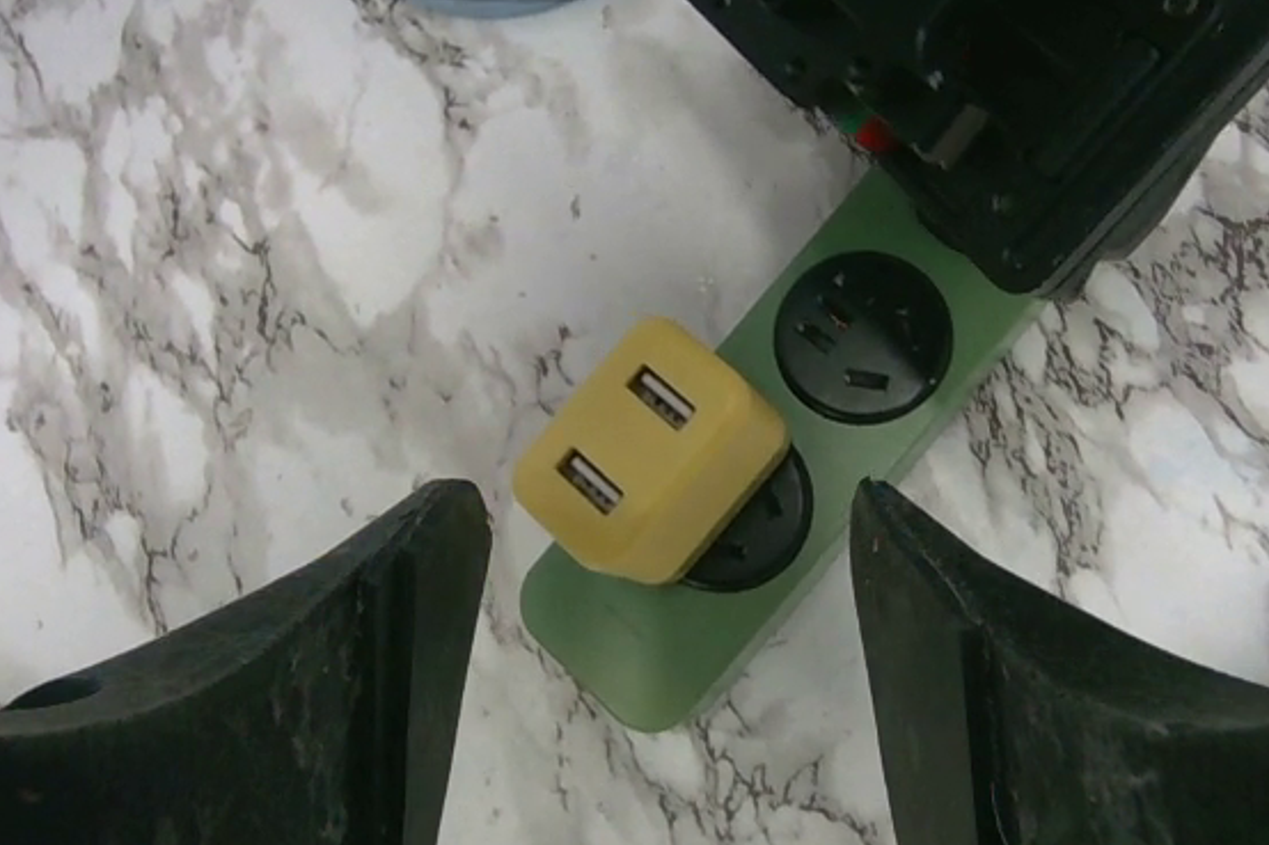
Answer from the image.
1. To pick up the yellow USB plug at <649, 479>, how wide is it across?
approx. 4.2 cm
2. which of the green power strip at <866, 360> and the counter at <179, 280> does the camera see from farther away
the counter
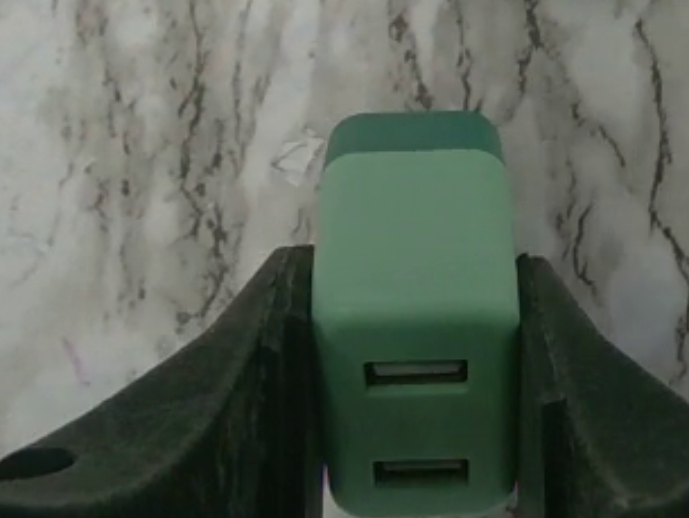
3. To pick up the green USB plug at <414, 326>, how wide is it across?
approx. 2.5 cm
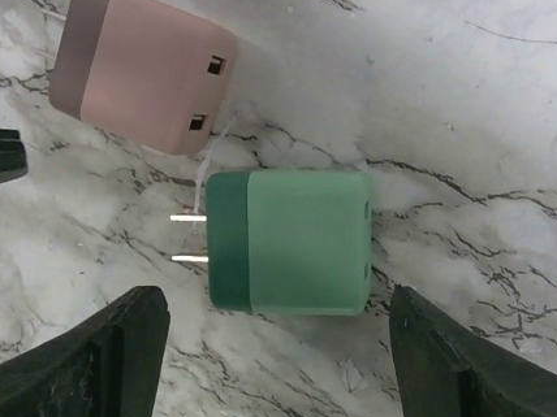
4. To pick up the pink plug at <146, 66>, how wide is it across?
approx. 5.0 cm
